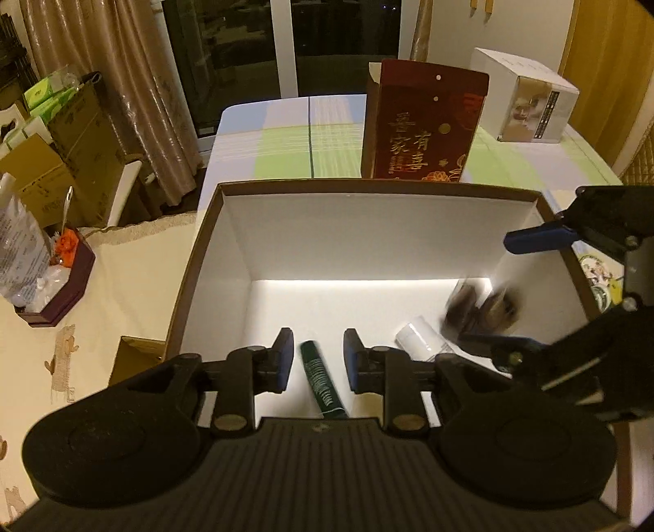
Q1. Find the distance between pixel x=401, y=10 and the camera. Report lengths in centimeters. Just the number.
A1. 111.7

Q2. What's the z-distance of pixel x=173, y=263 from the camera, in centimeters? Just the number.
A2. 65.0

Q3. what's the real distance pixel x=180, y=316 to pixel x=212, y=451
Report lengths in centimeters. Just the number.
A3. 10.9

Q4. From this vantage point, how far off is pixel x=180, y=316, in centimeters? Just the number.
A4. 14.5

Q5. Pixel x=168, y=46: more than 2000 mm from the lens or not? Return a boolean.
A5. false

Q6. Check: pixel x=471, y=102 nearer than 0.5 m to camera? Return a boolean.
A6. true

